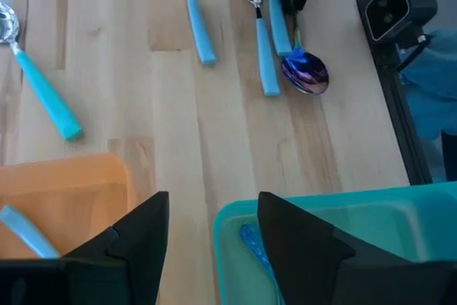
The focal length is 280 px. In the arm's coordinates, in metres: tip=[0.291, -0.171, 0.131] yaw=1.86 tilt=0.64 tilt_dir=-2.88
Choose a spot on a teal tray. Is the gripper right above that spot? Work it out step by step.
Teal tray: pixel (356, 211)
Where the gripper would land: (198, 222)
Gap right in the image ≈ 0.141 m
Gap up in the image ≈ 0.010 m
Image right, in the arm's axes = (cos(yaw), sin(yaw)) = (cos(1.86), sin(1.86)) = (-0.285, 0.958)
Image up, in the arm's axes = (-sin(yaw), cos(yaw)) = (-0.958, -0.285)
Move = gap right × image right + gap up × image up = 0.141 × (-0.285, 0.958) + 0.010 × (-0.958, -0.285) = (-0.050, 0.132) m
Target = tip + move = (0.291, -0.171) + (-0.050, 0.132) = (0.241, -0.039) m
Distance to move = √((-0.050)² + 0.132²) = 0.141 m
Lined up (within 0.02 m)? 0.141 ≥ 0.02, so no
